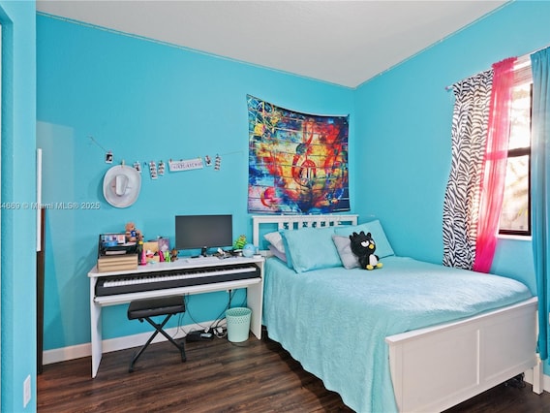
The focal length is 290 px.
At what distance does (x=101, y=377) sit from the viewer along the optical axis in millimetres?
2144

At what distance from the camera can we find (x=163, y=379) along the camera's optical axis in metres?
2.10

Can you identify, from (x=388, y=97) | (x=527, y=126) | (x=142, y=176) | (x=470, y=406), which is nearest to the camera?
(x=470, y=406)

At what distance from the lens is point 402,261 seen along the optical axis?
275 centimetres

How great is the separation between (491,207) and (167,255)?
8.81ft

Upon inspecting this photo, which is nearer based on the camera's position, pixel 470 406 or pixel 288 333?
pixel 470 406

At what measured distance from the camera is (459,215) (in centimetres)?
239

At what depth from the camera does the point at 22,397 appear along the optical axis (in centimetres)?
136

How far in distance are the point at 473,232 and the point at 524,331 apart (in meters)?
0.78

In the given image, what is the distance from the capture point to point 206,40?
2698 mm

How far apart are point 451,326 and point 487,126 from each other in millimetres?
1618

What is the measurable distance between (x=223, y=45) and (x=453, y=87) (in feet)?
7.04

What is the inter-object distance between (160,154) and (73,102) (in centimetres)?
76

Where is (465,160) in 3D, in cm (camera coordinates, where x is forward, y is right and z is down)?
(236, 160, -39)

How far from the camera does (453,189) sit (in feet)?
8.06

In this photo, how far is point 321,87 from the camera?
3525 millimetres

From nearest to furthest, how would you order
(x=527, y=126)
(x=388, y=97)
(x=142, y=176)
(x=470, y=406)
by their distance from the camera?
1. (x=470, y=406)
2. (x=527, y=126)
3. (x=142, y=176)
4. (x=388, y=97)

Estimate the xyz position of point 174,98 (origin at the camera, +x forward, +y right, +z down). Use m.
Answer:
(2.79, -0.95, -1.03)

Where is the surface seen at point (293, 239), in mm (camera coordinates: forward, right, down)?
(2601, 175, 302)

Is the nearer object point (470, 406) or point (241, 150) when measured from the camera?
point (470, 406)

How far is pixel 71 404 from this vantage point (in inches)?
73.0

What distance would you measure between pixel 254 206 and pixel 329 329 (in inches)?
63.4
